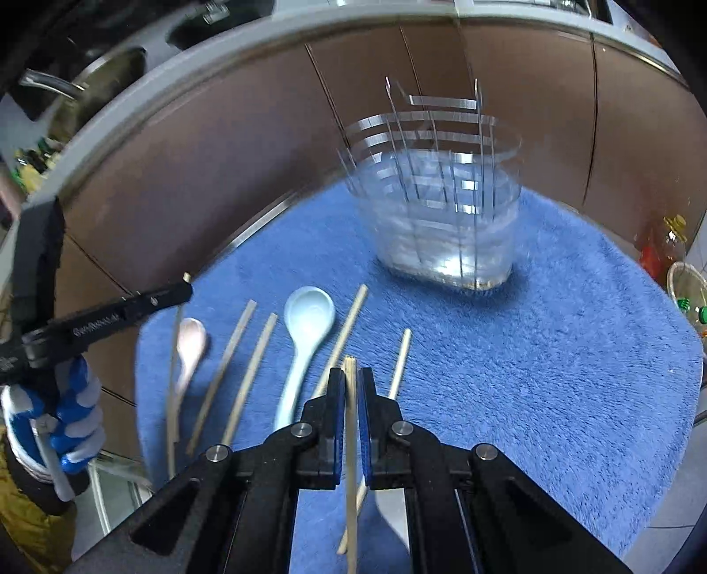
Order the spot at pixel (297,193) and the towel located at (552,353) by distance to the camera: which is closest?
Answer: The towel located at (552,353)
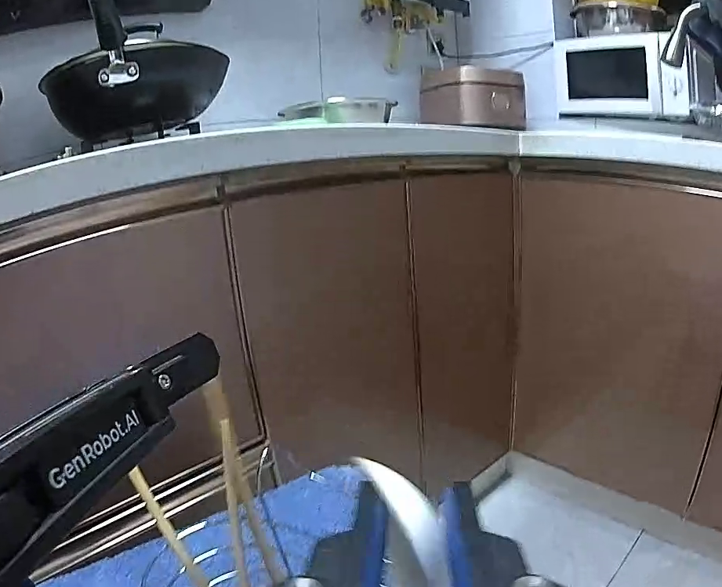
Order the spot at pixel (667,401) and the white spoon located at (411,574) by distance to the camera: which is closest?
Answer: The white spoon located at (411,574)
